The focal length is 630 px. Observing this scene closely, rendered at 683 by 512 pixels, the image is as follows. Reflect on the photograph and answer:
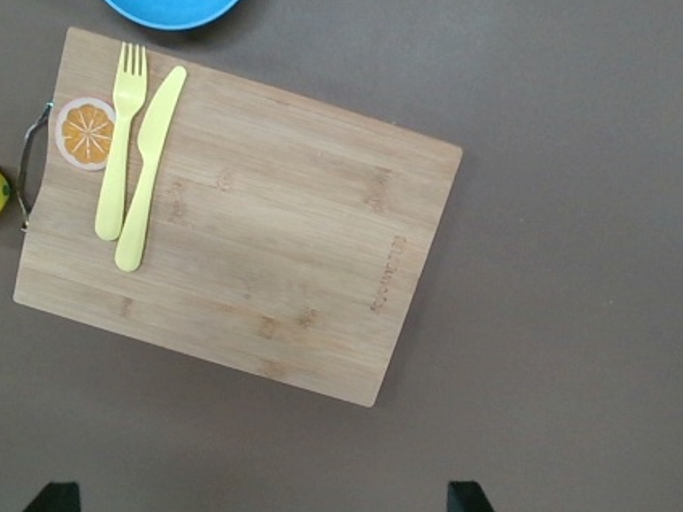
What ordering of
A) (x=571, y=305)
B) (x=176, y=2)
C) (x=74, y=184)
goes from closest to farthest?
1. (x=176, y=2)
2. (x=74, y=184)
3. (x=571, y=305)

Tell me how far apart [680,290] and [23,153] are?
574 millimetres

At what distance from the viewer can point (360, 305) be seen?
53.4 cm

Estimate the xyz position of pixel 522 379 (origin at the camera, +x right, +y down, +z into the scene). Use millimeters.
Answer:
(161, 110, 566)

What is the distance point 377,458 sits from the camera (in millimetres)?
577

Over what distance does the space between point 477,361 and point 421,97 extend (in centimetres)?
23.5

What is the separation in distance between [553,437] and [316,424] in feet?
0.710

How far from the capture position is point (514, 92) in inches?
20.31

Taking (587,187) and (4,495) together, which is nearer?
(587,187)

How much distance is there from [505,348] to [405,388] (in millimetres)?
95

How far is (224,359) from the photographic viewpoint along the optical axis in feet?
1.776

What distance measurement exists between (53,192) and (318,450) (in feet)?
1.066

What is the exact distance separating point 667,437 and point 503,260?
0.753ft

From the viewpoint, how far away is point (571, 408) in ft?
1.881

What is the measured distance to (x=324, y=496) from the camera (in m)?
0.583

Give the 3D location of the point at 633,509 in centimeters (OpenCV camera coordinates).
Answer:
(27.3, 23.8, 59.6)

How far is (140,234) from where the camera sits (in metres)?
0.511

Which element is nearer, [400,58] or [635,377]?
[400,58]

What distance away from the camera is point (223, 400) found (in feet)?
1.837

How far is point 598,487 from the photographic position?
59.0 cm

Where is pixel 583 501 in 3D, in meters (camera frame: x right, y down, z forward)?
(0.226, 0.230, 0.593)

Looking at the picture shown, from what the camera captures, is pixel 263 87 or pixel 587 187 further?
pixel 587 187

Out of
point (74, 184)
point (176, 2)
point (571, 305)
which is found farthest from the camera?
point (571, 305)
